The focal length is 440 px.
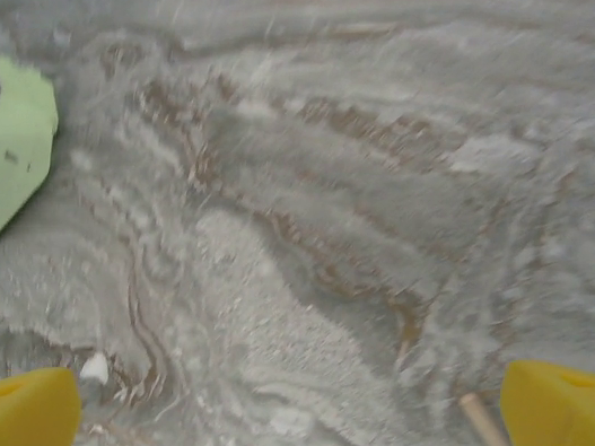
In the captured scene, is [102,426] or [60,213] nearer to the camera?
[102,426]

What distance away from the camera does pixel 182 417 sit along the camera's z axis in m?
0.26

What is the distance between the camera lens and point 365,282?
0.884 feet

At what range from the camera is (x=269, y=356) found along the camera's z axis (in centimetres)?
26.2

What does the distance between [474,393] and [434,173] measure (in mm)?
136

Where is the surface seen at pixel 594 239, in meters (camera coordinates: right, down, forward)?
(0.168, 0.010, 0.252)

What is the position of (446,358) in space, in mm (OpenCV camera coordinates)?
(81, 73, 241)

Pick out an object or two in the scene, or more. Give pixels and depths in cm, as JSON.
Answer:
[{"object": "thin tan wooden stick", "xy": [490, 435], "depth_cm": 22.1}]

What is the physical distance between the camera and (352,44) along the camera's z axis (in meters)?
0.36

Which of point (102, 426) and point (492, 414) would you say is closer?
point (492, 414)

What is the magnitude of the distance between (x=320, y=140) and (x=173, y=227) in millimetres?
124

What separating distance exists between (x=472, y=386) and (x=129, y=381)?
201 millimetres

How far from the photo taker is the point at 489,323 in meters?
0.24

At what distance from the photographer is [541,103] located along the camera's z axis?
0.980ft

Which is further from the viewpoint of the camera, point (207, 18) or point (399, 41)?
point (207, 18)

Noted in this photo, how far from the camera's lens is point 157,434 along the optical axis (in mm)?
255

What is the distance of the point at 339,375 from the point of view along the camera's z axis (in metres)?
0.25

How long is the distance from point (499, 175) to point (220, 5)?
0.31 m
